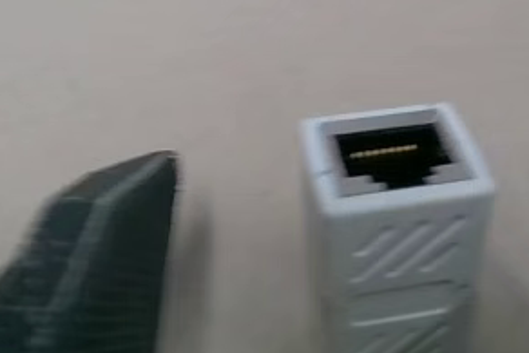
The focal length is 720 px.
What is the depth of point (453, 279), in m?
0.084
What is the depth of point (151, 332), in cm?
9.1
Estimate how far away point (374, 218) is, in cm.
7.8
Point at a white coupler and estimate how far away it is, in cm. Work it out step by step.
Pixel: (397, 243)
Endpoints: (319, 254), (486, 238)
Apparent size = sqrt((486 - 319)^2 + (254 - 238)^2) = 168 px
True size ≈ 1.9 cm
Depth = focal length * true size / apparent size = 720 * 1.9 / 168 = 8.1 cm
